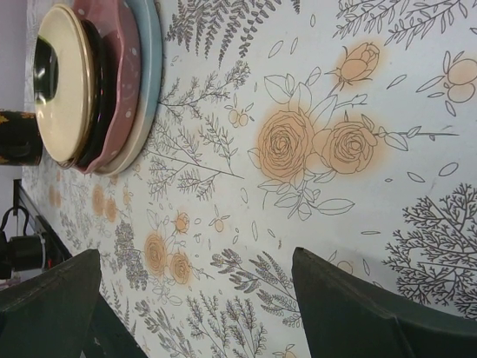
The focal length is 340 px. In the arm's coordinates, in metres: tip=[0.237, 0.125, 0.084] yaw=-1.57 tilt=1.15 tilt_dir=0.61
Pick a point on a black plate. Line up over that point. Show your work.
Black plate: pixel (105, 65)
Going straight down, the gripper lands at: (299, 244)
Gap right in the image ≈ -0.181 m
Gap up in the image ≈ 0.149 m
Image right, in the arm's axes = (cos(yaw), sin(yaw)) = (cos(-1.57), sin(-1.57)) = (0.001, -1.000)
Image up, in the arm's axes = (-sin(yaw), cos(yaw)) = (1.000, 0.001)
Move = gap right × image right + gap up × image up = -0.181 × (0.001, -1.000) + 0.149 × (1.000, 0.001) = (0.149, 0.181) m
Goal = tip + move = (0.237, 0.125) + (0.149, 0.181) = (0.386, 0.306) m
Length of the move = √(0.149² + 0.181²) = 0.234 m
Lined up before moving (within 0.02 m)? 0.234 ≥ 0.02, so no
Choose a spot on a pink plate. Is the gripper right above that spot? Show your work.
Pink plate: pixel (122, 25)
Going straight down, the gripper lands at: (299, 244)
Gap right in the image ≈ -0.153 m
Gap up in the image ≈ 0.176 m
Image right, in the arm's axes = (cos(yaw), sin(yaw)) = (cos(-1.57), sin(-1.57)) = (0.001, -1.000)
Image up, in the arm's axes = (-sin(yaw), cos(yaw)) = (1.000, 0.001)
Move = gap right × image right + gap up × image up = -0.153 × (0.001, -1.000) + 0.176 × (1.000, 0.001) = (0.176, 0.153) m
Goal = tip + move = (0.237, 0.125) + (0.176, 0.153) = (0.413, 0.278) m
Length of the move = √(0.176² + 0.153²) = 0.233 m
Lined up (within 0.02 m)? 0.233 ≥ 0.02, so no
